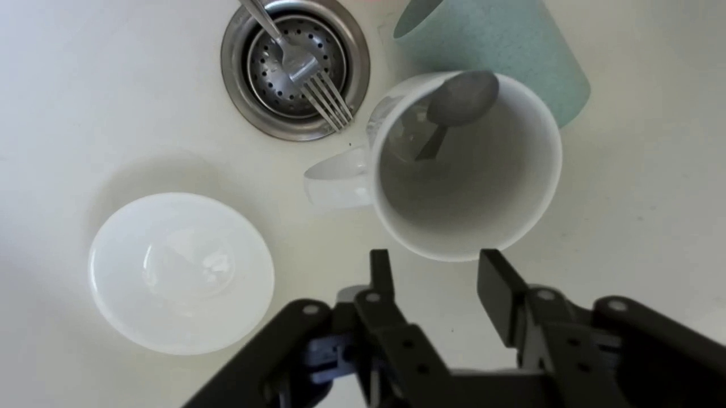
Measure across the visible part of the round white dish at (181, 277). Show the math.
Real size ≈ 14.2 cm
Edge pixels: (88, 274), (274, 274)
Apparent size = 274 - 88 = 186 px
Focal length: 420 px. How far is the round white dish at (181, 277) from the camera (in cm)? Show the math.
Depth = focal length · real size / apparent size = 420 · 14.2 / 186 = 32.1 cm
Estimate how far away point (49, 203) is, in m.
0.322
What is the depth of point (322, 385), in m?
0.097
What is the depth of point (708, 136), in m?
0.375
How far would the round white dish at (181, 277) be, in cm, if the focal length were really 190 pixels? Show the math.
Depth = focal length · real size / apparent size = 190 · 14.2 / 186 = 14.5 cm
